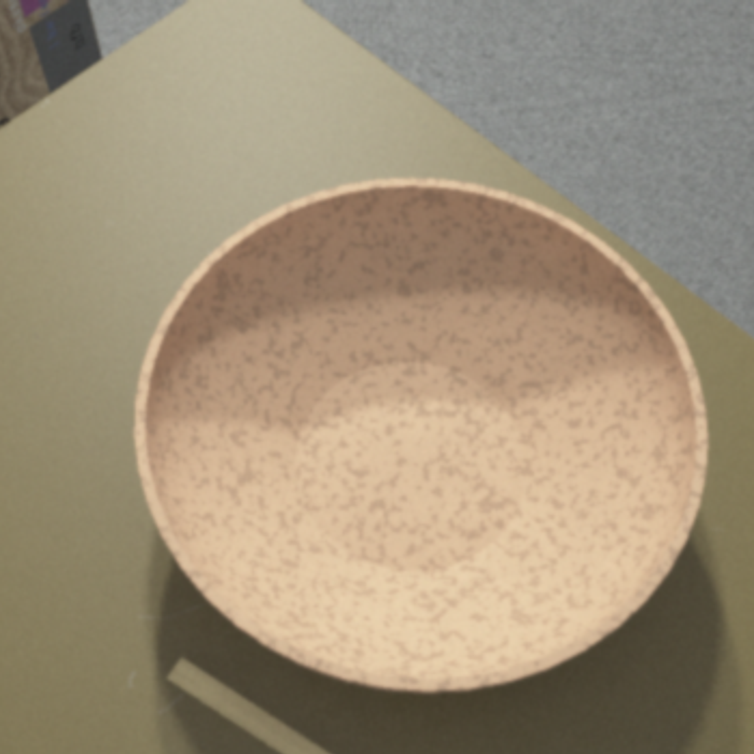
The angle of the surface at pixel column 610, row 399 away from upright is 53 degrees.
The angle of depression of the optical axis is 61 degrees.
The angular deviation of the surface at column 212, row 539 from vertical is 45 degrees.
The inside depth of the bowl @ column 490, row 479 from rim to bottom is 0.056 m.
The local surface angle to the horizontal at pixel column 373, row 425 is 0 degrees.
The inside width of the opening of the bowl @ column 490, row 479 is 0.220 m.
